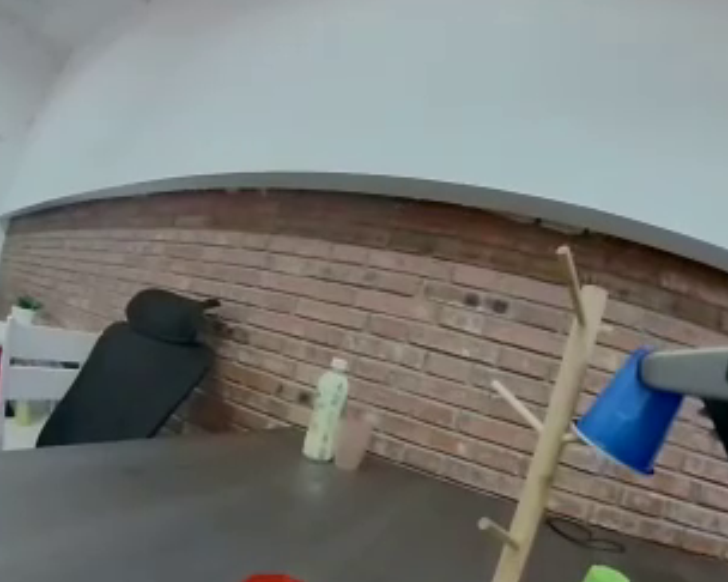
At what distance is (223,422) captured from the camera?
3.693 feet

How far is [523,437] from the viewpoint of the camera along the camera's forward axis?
0.715 m

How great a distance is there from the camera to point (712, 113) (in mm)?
629

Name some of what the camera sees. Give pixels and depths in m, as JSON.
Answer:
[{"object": "mug tree", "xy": [525, 511], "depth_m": 0.224}]

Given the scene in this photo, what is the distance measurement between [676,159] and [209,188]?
143.4 centimetres

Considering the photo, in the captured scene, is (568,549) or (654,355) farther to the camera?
(568,549)

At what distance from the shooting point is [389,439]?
0.860 metres

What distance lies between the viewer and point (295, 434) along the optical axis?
2.983ft

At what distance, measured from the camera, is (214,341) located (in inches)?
48.51

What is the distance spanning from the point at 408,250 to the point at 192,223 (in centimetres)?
91.7

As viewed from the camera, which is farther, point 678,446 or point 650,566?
point 678,446

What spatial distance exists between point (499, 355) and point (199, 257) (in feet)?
3.666

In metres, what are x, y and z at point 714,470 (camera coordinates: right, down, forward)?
(0.773, 0.354, 0.486)

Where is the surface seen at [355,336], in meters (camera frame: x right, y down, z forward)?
(-0.024, 0.120, 0.988)

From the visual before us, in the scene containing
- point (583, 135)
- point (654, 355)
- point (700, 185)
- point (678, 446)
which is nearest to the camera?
point (654, 355)

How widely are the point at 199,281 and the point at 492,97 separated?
1.091 meters

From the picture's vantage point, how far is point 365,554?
37.5cm

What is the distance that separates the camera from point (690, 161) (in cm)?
62.0
